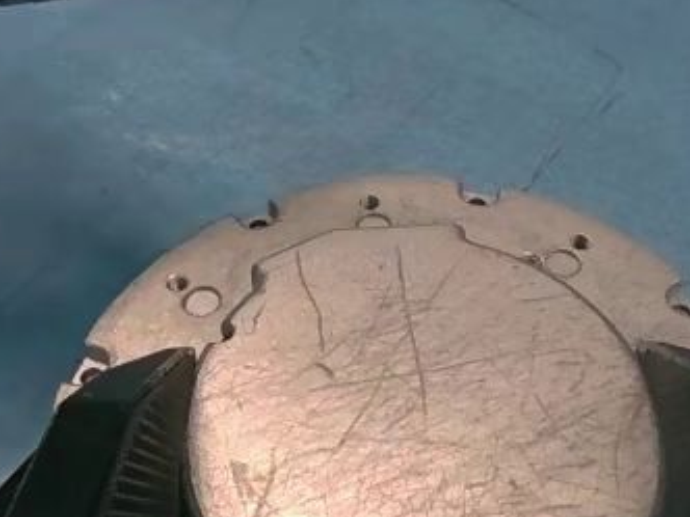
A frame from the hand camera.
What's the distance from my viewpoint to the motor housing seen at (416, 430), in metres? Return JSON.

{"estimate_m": 0.094}

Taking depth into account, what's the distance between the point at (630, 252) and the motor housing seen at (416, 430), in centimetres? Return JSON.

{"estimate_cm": 4.9}

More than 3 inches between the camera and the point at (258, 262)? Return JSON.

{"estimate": true}

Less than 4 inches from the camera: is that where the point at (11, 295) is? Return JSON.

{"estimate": false}

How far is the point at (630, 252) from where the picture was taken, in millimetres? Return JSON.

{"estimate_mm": 122}

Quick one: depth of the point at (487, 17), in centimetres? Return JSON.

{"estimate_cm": 22.2}

